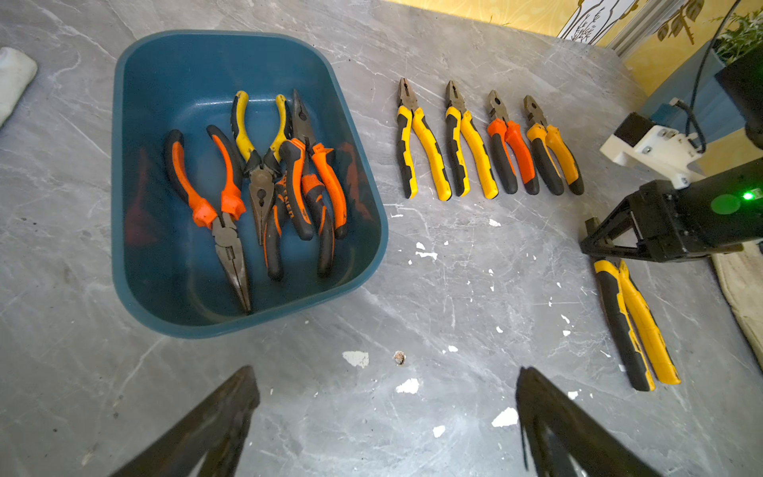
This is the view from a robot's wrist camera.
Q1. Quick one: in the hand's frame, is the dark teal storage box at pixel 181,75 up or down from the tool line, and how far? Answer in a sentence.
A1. It's 10 cm up.

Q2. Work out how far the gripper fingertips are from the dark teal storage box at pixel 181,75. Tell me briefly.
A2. Roughly 30 cm.

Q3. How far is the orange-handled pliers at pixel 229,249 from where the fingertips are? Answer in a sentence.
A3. The gap is 17 cm.

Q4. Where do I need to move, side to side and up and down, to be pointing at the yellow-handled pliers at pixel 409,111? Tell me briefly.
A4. Approximately 3 cm right and 6 cm up.

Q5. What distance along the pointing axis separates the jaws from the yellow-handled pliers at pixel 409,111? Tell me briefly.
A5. About 29 cm.

